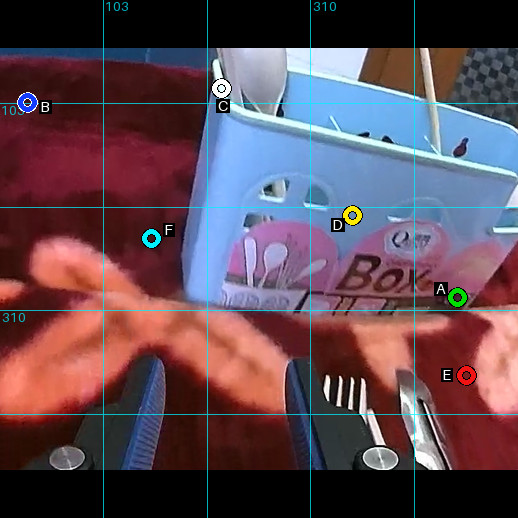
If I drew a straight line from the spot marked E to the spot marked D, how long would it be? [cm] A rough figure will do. Close to 11 cm.
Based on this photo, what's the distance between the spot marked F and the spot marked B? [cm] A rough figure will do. Roughly 19 cm in a straight line.
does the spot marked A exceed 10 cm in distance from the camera yes
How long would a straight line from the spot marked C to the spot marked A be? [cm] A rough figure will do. My estimate is 19 cm.
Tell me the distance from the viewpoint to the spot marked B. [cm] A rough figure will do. 35 cm from the camera.
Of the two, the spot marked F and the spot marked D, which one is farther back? The spot marked F is further away.
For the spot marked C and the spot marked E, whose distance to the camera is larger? The spot marked E sits farther back.
